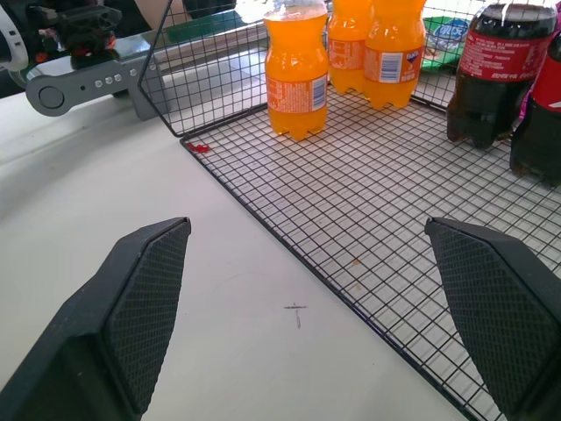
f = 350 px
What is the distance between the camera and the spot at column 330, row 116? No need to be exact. 402 mm.
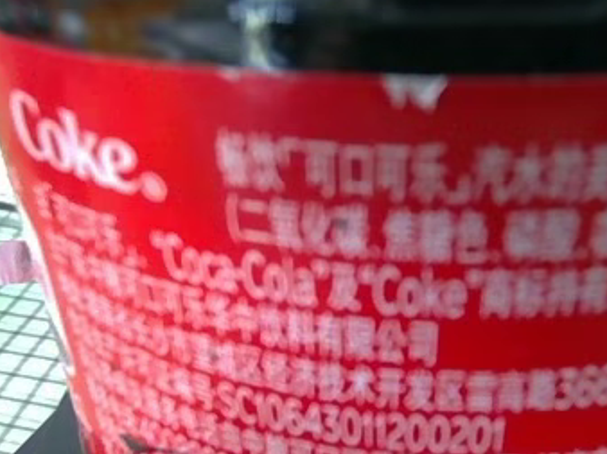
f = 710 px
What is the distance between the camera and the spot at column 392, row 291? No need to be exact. 44 mm.
